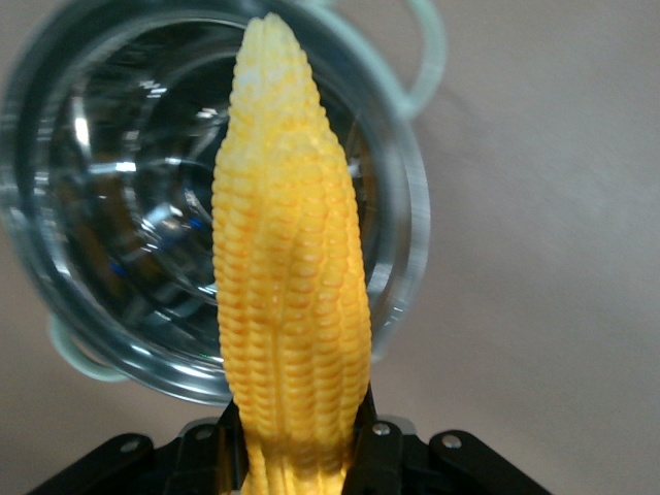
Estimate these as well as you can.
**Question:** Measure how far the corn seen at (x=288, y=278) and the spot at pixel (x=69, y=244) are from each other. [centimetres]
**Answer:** 23.9 centimetres.

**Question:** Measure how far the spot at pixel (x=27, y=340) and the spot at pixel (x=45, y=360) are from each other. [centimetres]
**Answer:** 3.0 centimetres.

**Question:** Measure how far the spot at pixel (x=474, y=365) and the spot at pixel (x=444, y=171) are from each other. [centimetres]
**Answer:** 17.9 centimetres.

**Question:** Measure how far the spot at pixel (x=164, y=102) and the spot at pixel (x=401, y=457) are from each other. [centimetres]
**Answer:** 27.9 centimetres.

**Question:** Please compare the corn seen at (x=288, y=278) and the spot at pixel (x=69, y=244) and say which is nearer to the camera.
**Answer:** The corn seen at (x=288, y=278).

